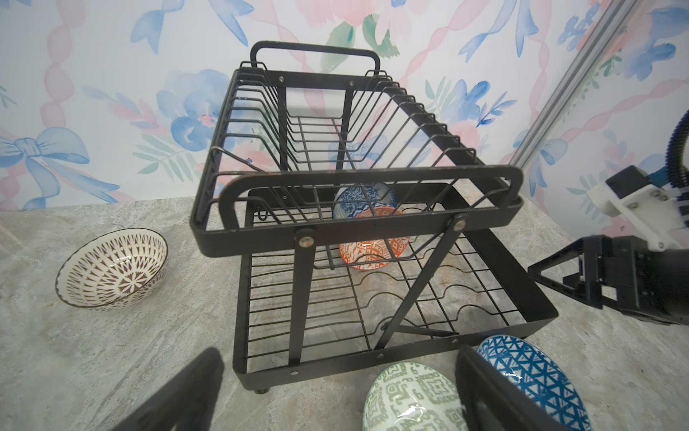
In standard image coordinates, is the x value of the white lattice bowl near (111,268) less than half the image width?

yes

Which side, right or left, should the arm veer to deliberately nudge the white lattice bowl near (111,268)?

left

Which side of the photo is the dark blue bowl near (533,372) on, left or right?

right

